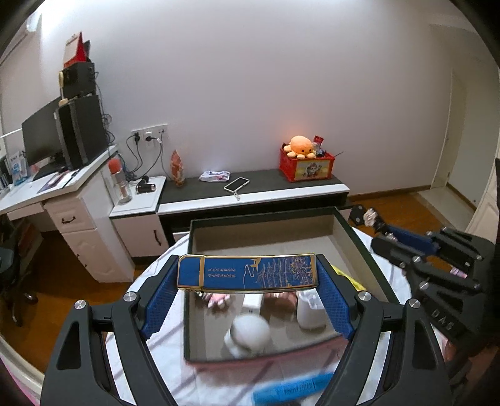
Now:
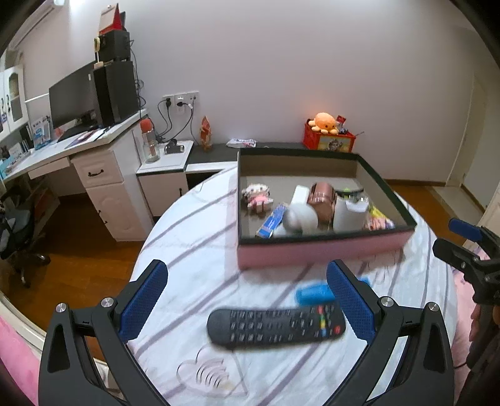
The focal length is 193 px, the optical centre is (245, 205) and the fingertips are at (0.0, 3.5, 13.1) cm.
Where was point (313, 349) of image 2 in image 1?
out of view
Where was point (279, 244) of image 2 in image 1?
[227, 361]
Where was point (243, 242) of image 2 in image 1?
[189, 361]
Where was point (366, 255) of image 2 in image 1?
[335, 344]
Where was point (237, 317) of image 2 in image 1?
out of view
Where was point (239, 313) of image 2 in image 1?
out of view
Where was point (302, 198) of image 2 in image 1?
[256, 302]
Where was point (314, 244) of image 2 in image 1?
[267, 357]
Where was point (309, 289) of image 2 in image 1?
[265, 392]
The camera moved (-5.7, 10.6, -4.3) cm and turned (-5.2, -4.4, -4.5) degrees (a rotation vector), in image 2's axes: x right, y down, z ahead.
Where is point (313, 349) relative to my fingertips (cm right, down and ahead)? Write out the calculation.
Same point in image 1: out of view, so can't triangulate
Depth ~ 15.1 cm
Right of the camera ~ 7.2 cm
Down from the camera ~ 15.2 cm
From the fingertips = (right, down, depth) - fingertips = (7.2, 15.2, 15.1) - (0.0, 3.5, 13.1) = (7.2, 11.7, 2.0) cm
Between the fingers? no
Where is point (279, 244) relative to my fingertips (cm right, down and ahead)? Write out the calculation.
Same point in image 1: (227, 361)
Lens distortion: too large to triangulate
Depth ~ 21.1 cm
Right of the camera ~ 3.8 cm
Down from the camera ~ 4.4 cm
From the fingertips = (right, down, depth) - fingertips = (3.8, 4.4, 21.1) - (0.0, 3.5, 13.1) = (3.8, 0.9, 8.0) cm
Between the fingers? no
